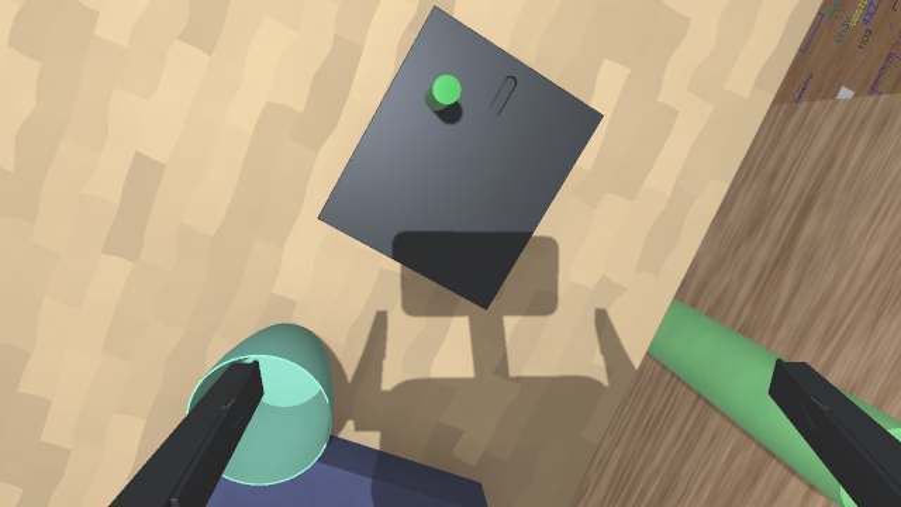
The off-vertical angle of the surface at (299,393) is 90°.
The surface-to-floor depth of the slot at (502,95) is 6 mm.
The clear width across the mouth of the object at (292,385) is 80 mm.
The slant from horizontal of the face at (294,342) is 84°.
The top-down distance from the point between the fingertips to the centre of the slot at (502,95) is 86 mm.
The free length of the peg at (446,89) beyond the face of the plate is 58 mm.
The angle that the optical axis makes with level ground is 77°.
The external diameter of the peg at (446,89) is 14 mm.
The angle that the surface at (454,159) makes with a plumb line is 90°.
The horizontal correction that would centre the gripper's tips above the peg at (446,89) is 73 mm.
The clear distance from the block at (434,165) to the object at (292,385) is 76 mm.
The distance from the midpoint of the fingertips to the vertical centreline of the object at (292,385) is 150 mm.
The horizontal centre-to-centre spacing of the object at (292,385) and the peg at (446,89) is 212 mm.
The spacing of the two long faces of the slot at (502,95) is 8 mm.
